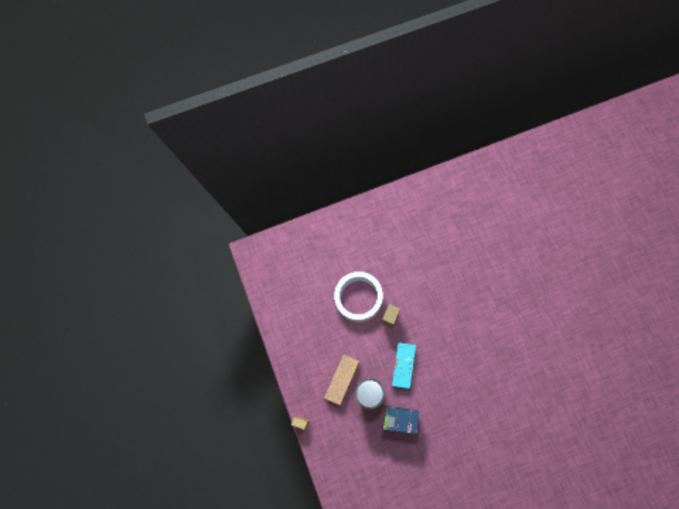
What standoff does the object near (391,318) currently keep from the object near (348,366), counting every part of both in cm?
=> 8.8 cm
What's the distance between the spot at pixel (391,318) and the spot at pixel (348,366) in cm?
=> 13.1 cm
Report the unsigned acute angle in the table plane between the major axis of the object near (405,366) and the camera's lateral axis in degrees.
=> 80 deg
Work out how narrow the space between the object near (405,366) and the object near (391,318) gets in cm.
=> 3.2 cm
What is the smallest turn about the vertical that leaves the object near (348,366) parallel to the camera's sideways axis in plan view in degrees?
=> 66 deg
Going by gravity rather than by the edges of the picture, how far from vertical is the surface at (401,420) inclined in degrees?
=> 90 deg
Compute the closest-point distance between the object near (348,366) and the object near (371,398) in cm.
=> 1.8 cm
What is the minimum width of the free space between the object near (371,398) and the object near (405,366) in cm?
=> 1.7 cm
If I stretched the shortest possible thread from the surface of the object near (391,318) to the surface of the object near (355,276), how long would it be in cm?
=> 1.6 cm
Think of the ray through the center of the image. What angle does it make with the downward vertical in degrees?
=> 13 deg
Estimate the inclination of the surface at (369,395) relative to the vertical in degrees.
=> 90 deg
